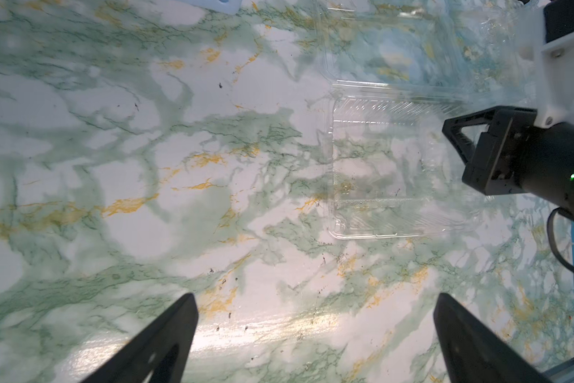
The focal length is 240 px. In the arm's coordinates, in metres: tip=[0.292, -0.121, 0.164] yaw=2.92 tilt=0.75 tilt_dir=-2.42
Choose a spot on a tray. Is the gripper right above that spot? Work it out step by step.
Tray: at (384, 174)
Where the gripper would land: (233, 244)
Offset right in the picture ≈ 0.188 m
Offset up in the picture ≈ 0.068 m
Picture right, in the arm's axes = (cos(yaw), sin(yaw)) = (cos(2.92), sin(2.92)) = (-0.976, 0.220)
Picture up, in the arm's axes = (-sin(yaw), cos(yaw)) = (-0.220, -0.976)
Move = offset right · picture right + offset up · picture up = 0.188 · (-0.976, 0.220) + 0.068 · (-0.220, -0.976) = (-0.198, -0.025) m
New position = tip + move = (0.292, -0.121) + (-0.198, -0.025) = (0.094, -0.146) m
Distance to move = √((-0.198)² + (-0.025)²) = 0.200 m
Lined up (within 0.02 m)? 0.200 ≥ 0.02, so no
